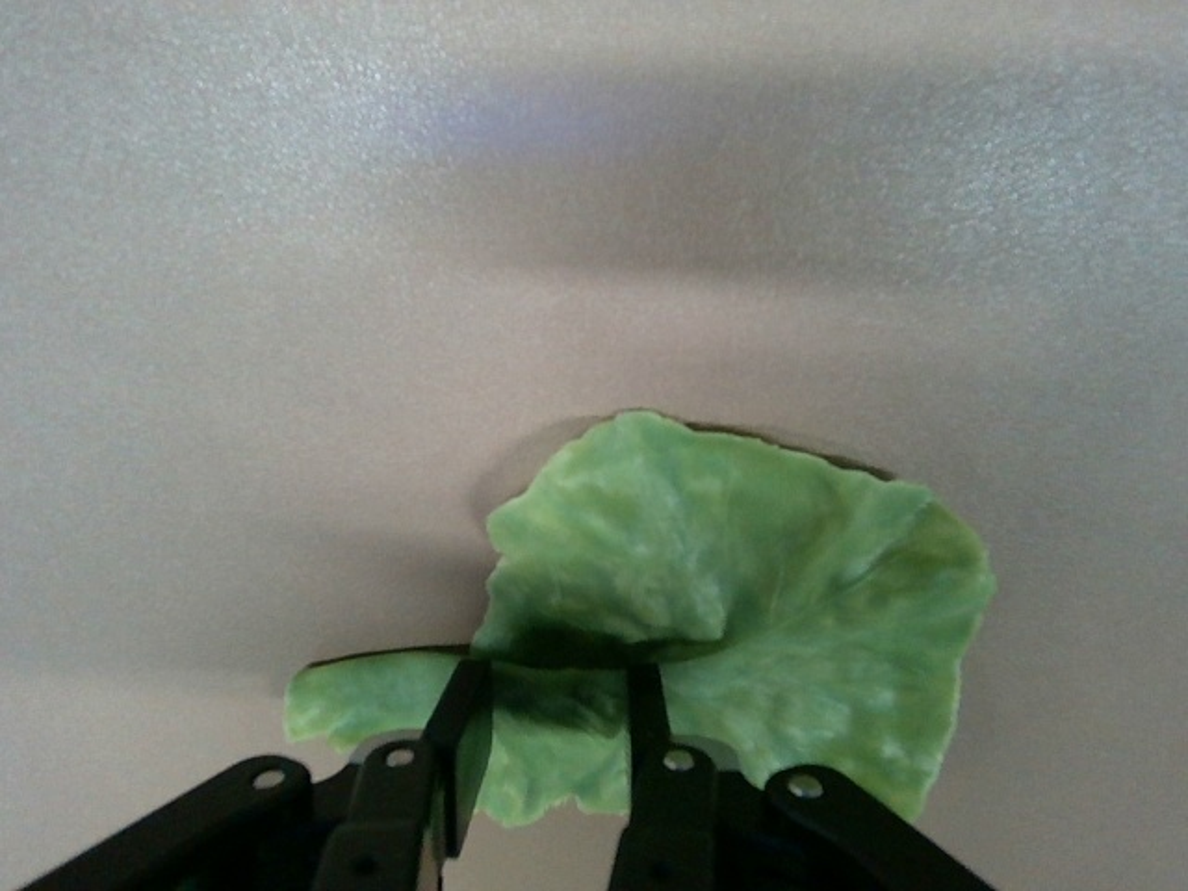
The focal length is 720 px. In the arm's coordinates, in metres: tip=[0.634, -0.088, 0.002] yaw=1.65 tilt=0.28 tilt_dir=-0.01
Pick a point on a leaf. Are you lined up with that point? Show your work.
Leaf: pixel (760, 578)
Going straight down, the gripper lands at: (554, 725)
Offset right in the image ≈ 0.043 m
Offset up in the image ≈ 0.041 m
Image right, in the arm's axes = (cos(yaw), sin(yaw)) = (cos(1.65), sin(1.65)) = (-0.079, 0.997)
Image up, in the arm's axes = (-sin(yaw), cos(yaw)) = (-0.997, -0.079)
Move = offset right × image right + offset up × image up = 0.043 × (-0.079, 0.997) + 0.041 × (-0.997, -0.079) = (-0.044, 0.040) m
Goal = tip + move = (0.634, -0.088) + (-0.044, 0.040) = (0.590, -0.048) m
Distance to move = √((-0.044)² + 0.040²) = 0.059 m
Lined up (within 0.02 m)? 0.059 ≥ 0.02, so no
